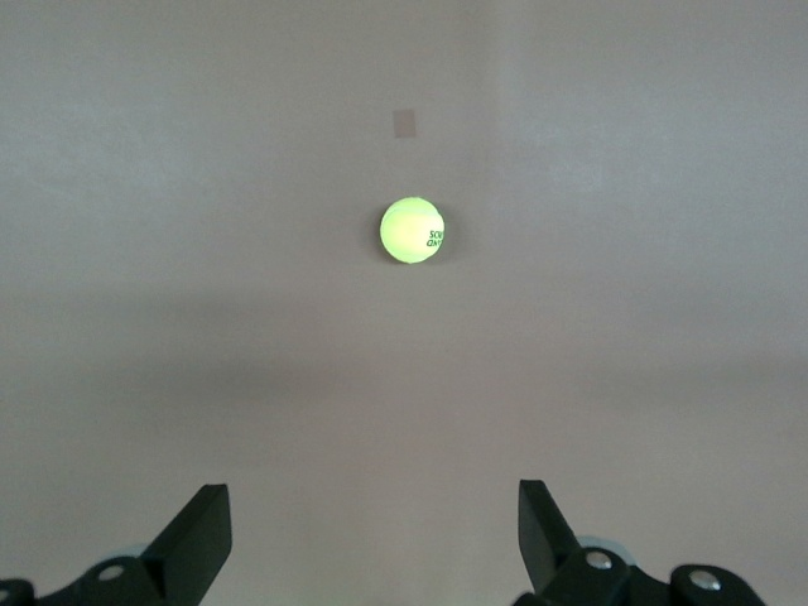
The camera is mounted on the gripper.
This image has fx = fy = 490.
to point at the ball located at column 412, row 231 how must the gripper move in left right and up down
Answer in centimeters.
1.4 cm right / 11.1 cm up

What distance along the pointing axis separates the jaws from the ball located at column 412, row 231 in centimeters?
34.9 cm

